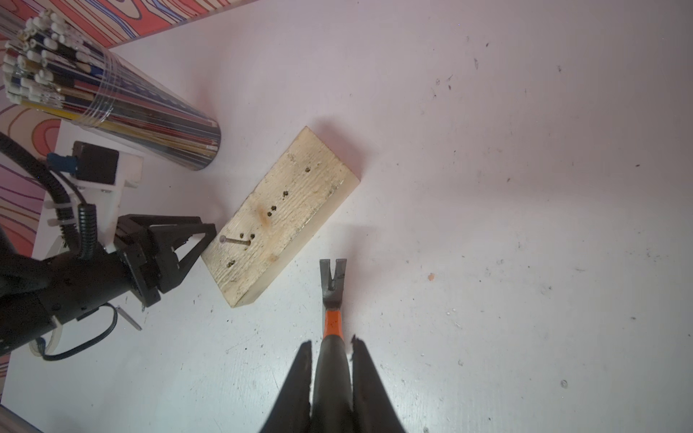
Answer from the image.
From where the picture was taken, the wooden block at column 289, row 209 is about 274 millimetres away.
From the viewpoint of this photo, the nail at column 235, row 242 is 293 millimetres away.
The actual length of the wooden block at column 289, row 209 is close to 202 millimetres.
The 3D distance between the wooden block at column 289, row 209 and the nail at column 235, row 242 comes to 79 millimetres.
